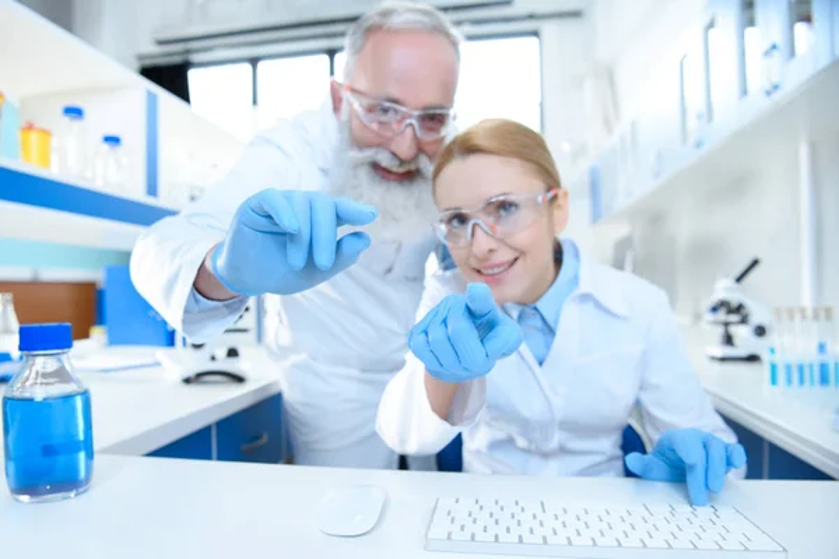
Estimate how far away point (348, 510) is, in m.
0.649
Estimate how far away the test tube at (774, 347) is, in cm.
138.8
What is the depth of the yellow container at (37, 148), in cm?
181.3
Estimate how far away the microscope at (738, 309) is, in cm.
185.6
